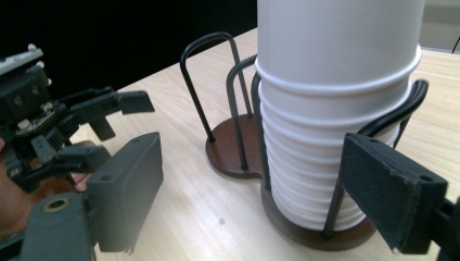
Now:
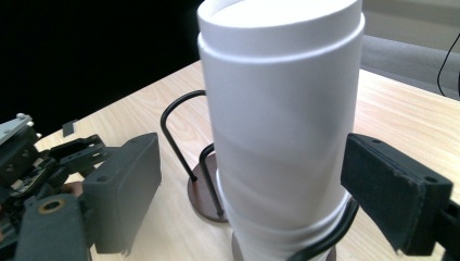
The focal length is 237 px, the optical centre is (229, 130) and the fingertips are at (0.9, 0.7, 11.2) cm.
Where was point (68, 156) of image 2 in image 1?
[80, 103]
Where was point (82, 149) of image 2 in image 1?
[95, 97]
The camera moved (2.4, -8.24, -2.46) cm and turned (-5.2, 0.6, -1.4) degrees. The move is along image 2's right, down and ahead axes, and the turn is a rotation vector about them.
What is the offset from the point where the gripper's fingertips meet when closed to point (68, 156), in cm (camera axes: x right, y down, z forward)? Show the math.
Match in image 1: (80, 103)
Lens distortion: small
Corrected for the turn = (80, 103) rotated by (5.2, -0.6, 1.4) degrees = (75, 77)
Disparity in y = 77 - 156 = -79 px
Pixels from centre = 77 - 130 = -53 px
Depth = (focal length · move down - pixels from centre · move ahead) / disparity = (237 · (-8.24) - (-53) · (-2.46)) / (-79) = (-1952.88 - 130.38) / (-79) = -2083.26 / (-79) = 26.4 cm
Right of the camera = (x - centre x) · depth / focal length = (68 - 229) · 26.4 / 237 = -17.9 cm
Down from the camera = (y - centre y) · depth / focal length = (156 - 130) · 26.4 / 237 = 2.9 cm
From the fingertips = (right, down, depth) - fingertips = (-17.9, 2.9, 26.4) - (0.9, 0.7, 11.2) = (-18.8, 2.2, 15.2) cm
Between the fingers? no
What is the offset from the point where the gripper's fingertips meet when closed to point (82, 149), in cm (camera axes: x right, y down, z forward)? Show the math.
Match in image 1: (95, 97)
Lens distortion: small
Corrected for the turn = (95, 97) rotated by (5.2, -0.6, 1.4) degrees = (90, 71)
Disparity in y = 71 - 149 = -78 px
Pixels from centre = 71 - 130 = -59 px
Depth = (focal length · move down - pixels from centre · move ahead) / disparity = (237 · (-8.24) - (-59) · (-2.46)) / (-78) = (-1952.88 - 145.14) / (-78) = -2098.02 / (-78) = 26.9 cm
Right of the camera = (x - centre x) · depth / focal length = (82 - 229) · 26.9 / 237 = -16.7 cm
Down from the camera = (y - centre y) · depth / focal length = (149 - 130) · 26.9 / 237 = 2.2 cm
From the fingertips = (right, down, depth) - fingertips = (-16.7, 2.2, 26.9) - (0.9, 0.7, 11.2) = (-17.6, 1.5, 15.7) cm
Between the fingers? no
